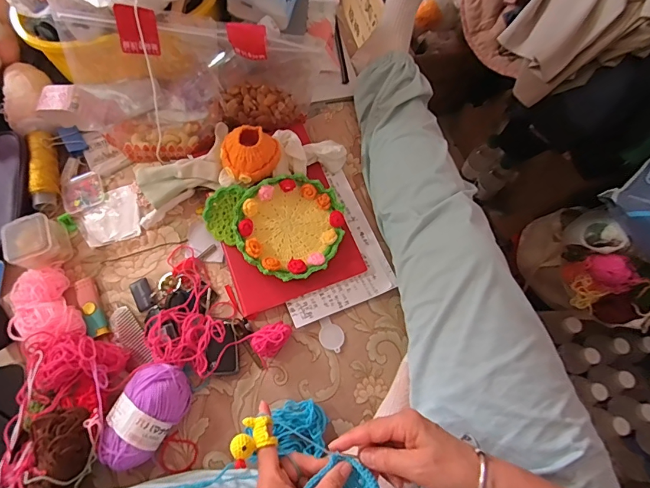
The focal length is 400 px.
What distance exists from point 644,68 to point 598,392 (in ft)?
2.01

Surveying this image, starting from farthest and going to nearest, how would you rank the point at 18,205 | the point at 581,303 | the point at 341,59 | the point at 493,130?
the point at 493,130 → the point at 581,303 → the point at 341,59 → the point at 18,205

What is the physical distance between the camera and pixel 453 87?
3.738 ft

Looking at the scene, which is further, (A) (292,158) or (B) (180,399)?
(A) (292,158)

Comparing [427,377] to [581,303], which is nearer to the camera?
[427,377]

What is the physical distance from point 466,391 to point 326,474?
16.6 centimetres

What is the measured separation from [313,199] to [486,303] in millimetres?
258

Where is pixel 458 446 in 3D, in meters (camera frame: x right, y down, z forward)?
(0.116, 0.179, 0.378)

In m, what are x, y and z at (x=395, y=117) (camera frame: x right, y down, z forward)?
(0.103, -0.191, 0.605)

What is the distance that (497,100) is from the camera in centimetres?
101.5

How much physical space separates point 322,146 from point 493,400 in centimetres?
38.5

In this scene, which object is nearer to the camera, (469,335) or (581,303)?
(469,335)

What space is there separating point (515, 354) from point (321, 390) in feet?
0.74

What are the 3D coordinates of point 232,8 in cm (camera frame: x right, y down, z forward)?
(-13.6, -34.1, 55.8)

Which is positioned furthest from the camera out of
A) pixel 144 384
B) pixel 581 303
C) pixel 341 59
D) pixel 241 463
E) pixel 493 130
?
pixel 493 130

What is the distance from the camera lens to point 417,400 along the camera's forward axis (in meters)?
0.47

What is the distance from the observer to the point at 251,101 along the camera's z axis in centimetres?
59.2

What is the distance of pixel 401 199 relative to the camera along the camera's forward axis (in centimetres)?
54.5

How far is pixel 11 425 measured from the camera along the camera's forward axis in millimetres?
441

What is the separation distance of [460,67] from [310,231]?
2.529ft

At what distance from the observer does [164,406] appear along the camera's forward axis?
44.0cm

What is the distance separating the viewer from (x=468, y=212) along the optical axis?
0.51 m

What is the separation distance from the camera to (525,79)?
79.0 centimetres
